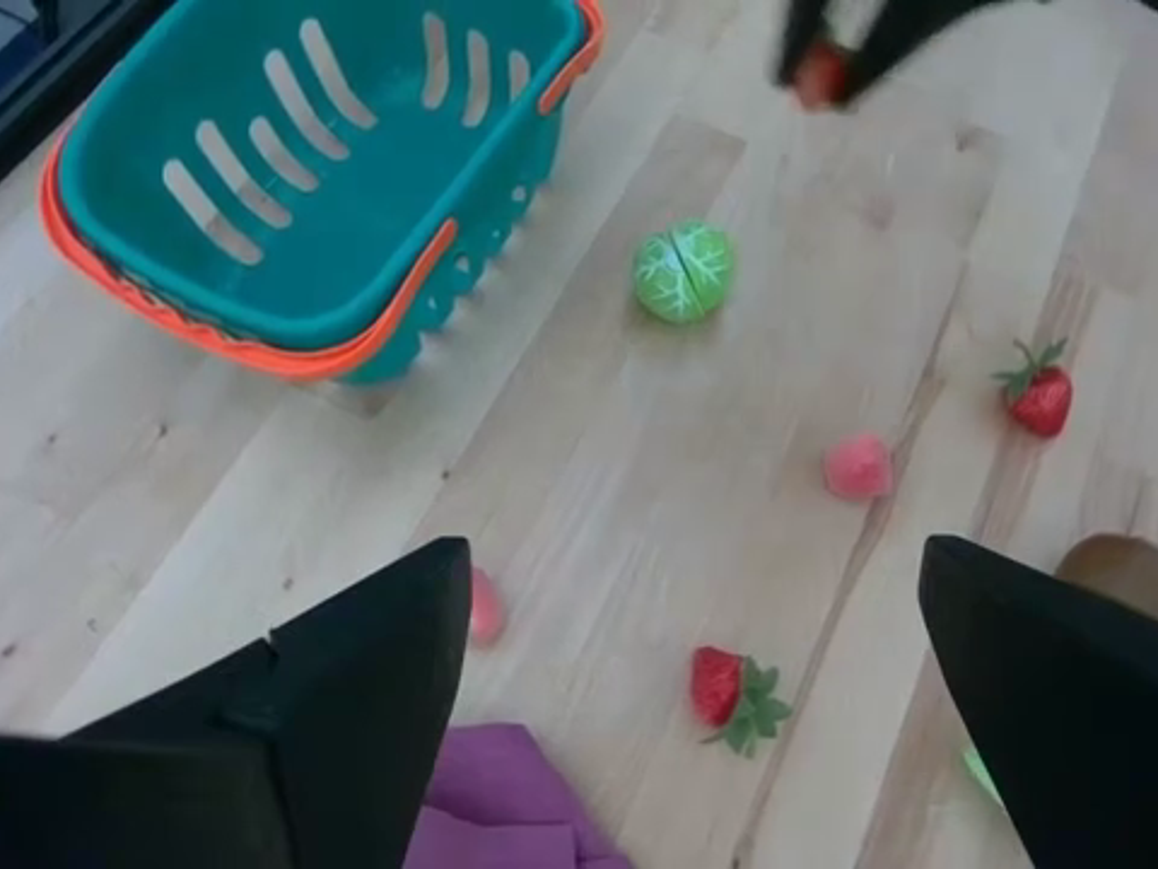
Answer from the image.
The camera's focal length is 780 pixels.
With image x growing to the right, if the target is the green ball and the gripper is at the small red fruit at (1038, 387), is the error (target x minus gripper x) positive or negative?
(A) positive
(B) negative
(B)
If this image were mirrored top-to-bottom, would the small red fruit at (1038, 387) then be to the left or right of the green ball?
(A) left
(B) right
(B)
